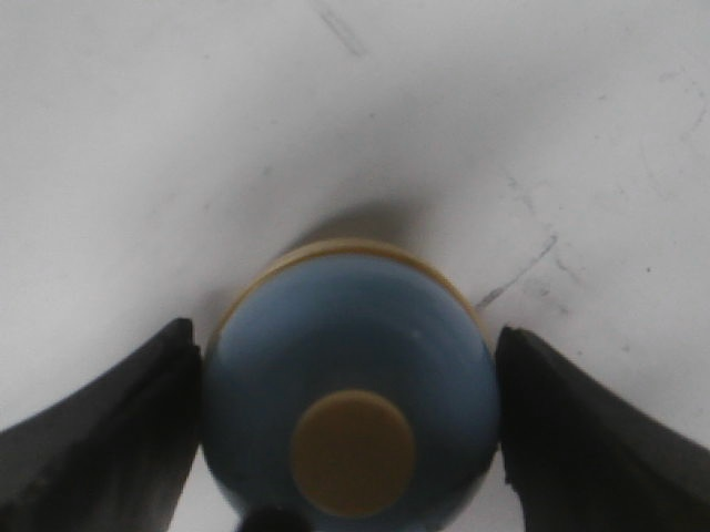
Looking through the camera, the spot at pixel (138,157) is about 150 mm away.
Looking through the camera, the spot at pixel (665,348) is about 160 mm away.
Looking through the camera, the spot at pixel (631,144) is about 159 mm away.
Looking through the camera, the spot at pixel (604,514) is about 78 mm away.
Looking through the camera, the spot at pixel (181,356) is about 102 mm away.
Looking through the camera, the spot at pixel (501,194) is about 157 mm away.
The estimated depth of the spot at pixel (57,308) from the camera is 148 mm.
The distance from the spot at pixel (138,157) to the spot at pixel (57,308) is 46 mm.
